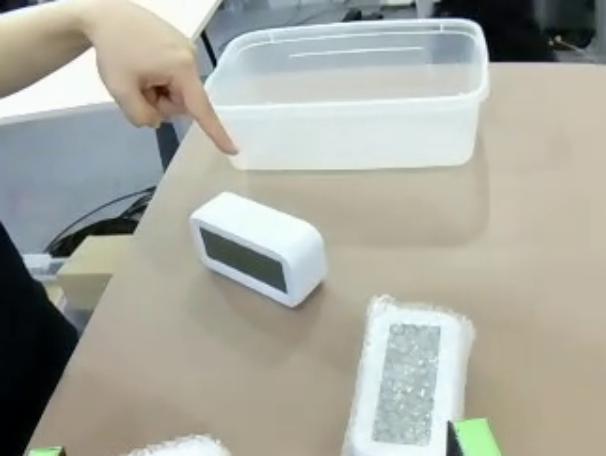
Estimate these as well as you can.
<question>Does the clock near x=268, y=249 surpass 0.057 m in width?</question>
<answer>yes</answer>
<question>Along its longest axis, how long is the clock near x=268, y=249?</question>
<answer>14 cm</answer>
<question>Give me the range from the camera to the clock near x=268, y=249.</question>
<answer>61 cm</answer>
